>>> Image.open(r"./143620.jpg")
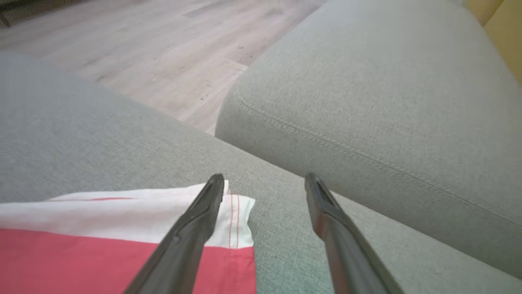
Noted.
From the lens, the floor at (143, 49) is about 103.2 cm away.
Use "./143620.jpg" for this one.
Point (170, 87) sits 86.1 cm from the camera.
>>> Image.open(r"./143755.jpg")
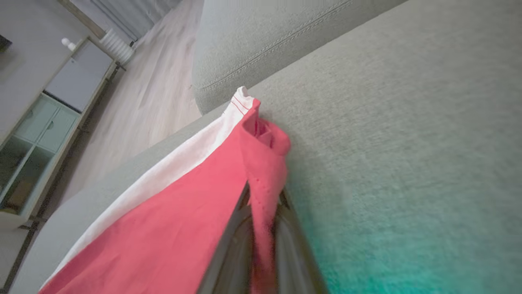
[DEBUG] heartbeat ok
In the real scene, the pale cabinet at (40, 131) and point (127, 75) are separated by 107.0 cm, point to point.
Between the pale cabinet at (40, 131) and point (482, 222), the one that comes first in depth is point (482, 222).
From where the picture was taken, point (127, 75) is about 224.3 cm away.
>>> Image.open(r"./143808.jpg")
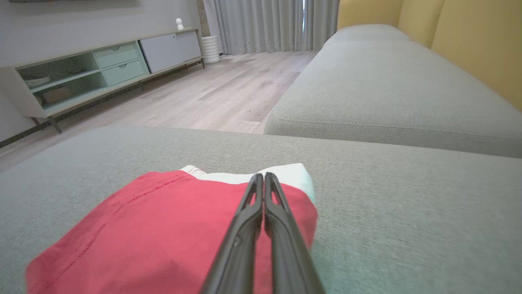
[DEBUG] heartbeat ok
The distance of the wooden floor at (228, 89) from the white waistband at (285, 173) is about 187.2 cm.
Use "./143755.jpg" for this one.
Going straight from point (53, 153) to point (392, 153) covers 227.4 cm.
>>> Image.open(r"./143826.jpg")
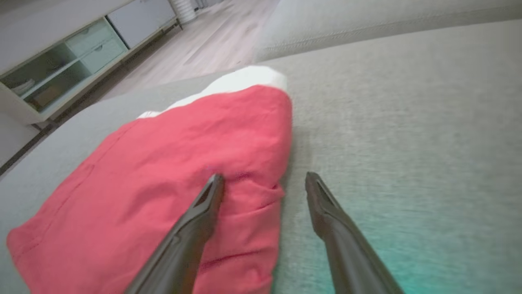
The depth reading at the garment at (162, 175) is 11.5 cm.
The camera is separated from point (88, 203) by 12.7 cm.
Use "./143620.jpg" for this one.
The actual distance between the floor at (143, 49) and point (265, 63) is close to 101.7 cm.
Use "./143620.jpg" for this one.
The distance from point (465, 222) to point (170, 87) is 98.4 cm.
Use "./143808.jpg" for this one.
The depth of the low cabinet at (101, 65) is 164.5 cm.
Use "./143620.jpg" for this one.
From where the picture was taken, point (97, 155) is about 17.9 cm away.
